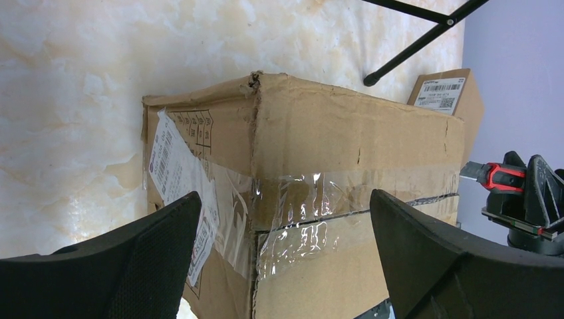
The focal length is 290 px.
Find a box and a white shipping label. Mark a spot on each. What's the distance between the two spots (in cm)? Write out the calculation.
Box: pixel (284, 144), depth ~ 13.2 cm
White shipping label: pixel (439, 92), depth ~ 52.9 cm
Difference in the image plane ~ 30.8 cm
Depth difference = 52.9 - 13.2 = 39.7 cm
Distance = sqrt(difference in the image plane**2 + depth difference**2) = sqrt(30.8**2 + 39.7**2) = 50.2 cm
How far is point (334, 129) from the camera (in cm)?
15.3
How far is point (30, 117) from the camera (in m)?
0.212
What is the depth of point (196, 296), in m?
0.173
